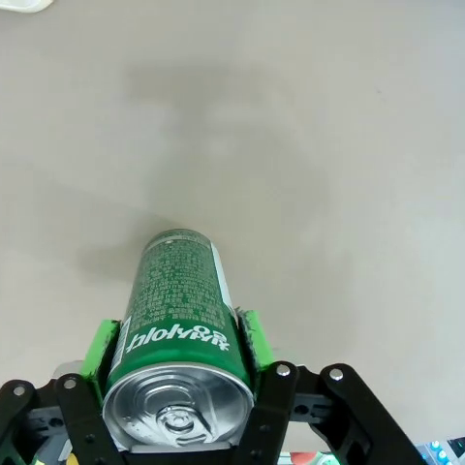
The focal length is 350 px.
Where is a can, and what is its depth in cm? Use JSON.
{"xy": [180, 320], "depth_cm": 11.1}
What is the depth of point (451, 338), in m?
0.285
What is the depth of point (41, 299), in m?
0.239
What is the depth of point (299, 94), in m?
0.196
